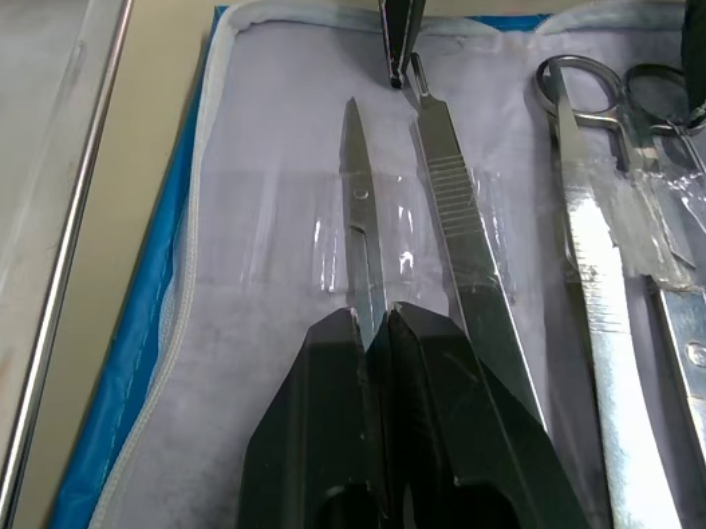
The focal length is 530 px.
depth from camera for point (x=176, y=306)
(Unit: centimeters) Answer in a sentence.
It's about 11.0 cm away.
depth check: point (x=148, y=528) vs point (x=279, y=50), which is farther
Answer in a sentence.
That's point (x=279, y=50).
Could you check if point (x=339, y=59) is closer to the camera than 7 cm? Answer yes or no.
no
What's the range from the camera to point (x=651, y=417)? (Unit: centimeters) Answer in a sentence.
The camera is 9.4 cm from point (x=651, y=417).
What distance separates point (x=50, y=265) from the camera? (Unit: centimeters) Answer in a sentence.
Point (x=50, y=265) sits about 9.3 cm away.
Say how far point (x=148, y=528) is from point (x=651, y=417). (Unit: centimeters) Tell me briefly.
Approximately 8.8 cm.
